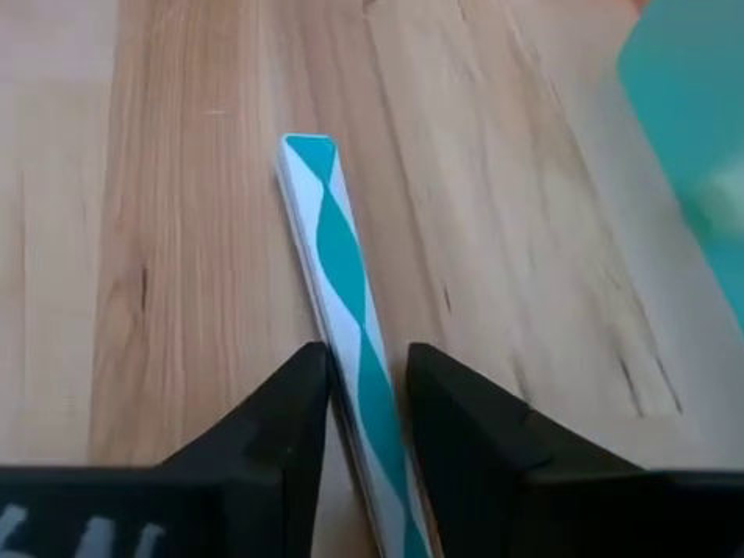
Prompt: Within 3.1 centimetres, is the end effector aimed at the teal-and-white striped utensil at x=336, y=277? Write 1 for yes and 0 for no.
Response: 1

